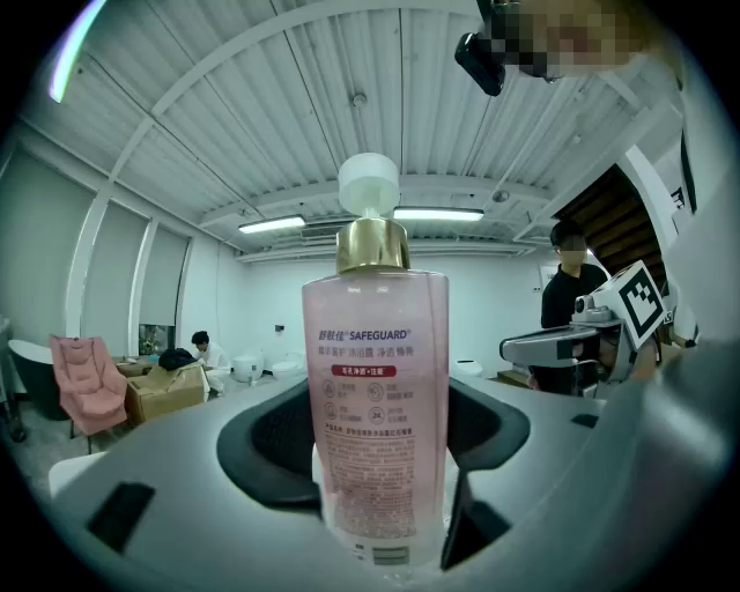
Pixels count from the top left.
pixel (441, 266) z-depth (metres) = 3.20
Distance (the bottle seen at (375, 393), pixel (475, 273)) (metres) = 3.67
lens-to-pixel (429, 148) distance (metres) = 1.39
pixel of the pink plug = pink plug not visible
